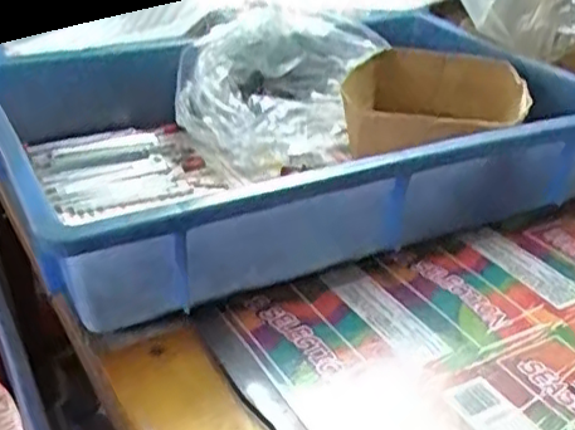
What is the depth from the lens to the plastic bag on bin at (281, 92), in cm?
61.3
